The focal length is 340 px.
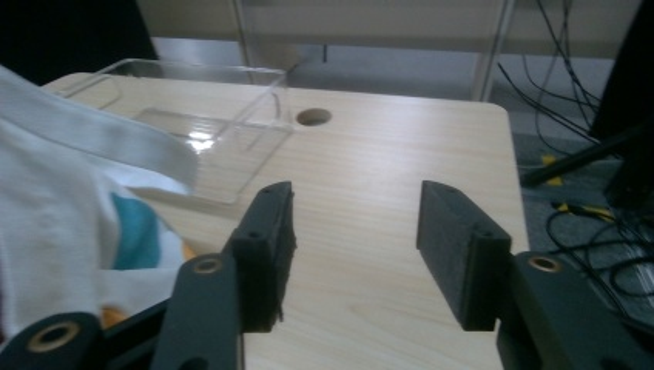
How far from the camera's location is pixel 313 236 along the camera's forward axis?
0.30 metres

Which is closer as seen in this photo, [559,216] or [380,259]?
[380,259]

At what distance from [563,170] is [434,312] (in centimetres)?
123.7

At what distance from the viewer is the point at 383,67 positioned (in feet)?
6.84

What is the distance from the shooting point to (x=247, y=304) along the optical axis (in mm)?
73

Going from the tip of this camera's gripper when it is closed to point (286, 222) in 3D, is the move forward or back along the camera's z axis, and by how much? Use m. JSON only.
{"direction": "back", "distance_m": 0.027}

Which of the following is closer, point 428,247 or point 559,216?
point 428,247

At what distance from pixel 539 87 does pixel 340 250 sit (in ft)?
6.31

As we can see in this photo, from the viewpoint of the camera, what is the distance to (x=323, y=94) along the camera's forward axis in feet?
1.69

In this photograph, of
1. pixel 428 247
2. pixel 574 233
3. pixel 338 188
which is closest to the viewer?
pixel 428 247

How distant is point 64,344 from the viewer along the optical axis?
50 millimetres

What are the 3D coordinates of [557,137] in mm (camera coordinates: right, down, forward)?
(998, -206, 1440)

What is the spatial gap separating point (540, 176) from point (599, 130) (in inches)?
9.12

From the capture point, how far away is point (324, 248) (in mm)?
291

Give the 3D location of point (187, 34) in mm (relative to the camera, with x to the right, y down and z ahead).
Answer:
(-726, -789, 1743)

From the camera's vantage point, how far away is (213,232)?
12.42 inches

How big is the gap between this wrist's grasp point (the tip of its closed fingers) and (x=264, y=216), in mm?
41

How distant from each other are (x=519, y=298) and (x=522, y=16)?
5.035ft

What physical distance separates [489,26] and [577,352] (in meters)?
1.55

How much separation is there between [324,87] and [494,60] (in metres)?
0.89

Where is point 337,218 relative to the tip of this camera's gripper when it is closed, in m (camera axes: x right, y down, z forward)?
(0.001, 0.024, 0.205)

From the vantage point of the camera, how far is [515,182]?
1.100ft

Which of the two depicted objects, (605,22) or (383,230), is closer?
(383,230)

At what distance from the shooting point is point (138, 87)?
484 millimetres

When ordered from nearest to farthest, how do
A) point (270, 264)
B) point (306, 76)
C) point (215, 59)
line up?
point (270, 264), point (306, 76), point (215, 59)

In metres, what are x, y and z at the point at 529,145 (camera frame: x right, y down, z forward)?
(0.865, -0.171, 1.422)

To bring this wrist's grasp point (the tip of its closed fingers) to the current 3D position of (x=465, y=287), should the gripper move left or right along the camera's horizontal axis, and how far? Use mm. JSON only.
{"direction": "right", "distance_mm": 22}
